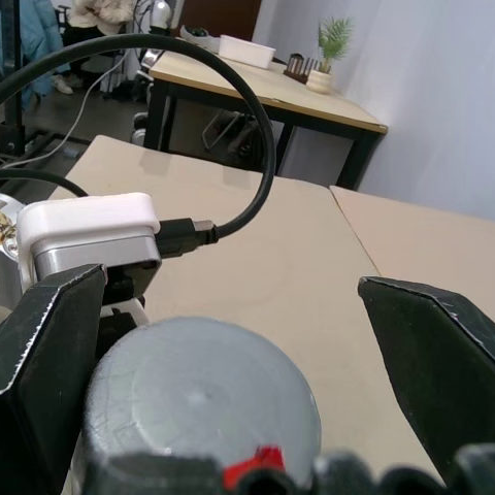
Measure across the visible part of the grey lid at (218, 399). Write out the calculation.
Real size ~ 4.4 cm
Edges: (92, 379), (319, 416)
Size in the image = sqrt((319 - 92)**2 + (416 - 379)**2) = 230 px
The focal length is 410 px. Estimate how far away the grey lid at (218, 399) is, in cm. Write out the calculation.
Distance from the camera = focal length * real size / size in the image = 410 * 4.4 / 230 = 7.8 cm
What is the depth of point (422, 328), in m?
0.076
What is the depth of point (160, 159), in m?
0.614
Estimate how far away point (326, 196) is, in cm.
64.9
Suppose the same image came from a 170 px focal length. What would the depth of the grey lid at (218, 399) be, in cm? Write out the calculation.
Distance from the camera = focal length * real size / size in the image = 170 * 4.4 / 230 = 3.3 cm
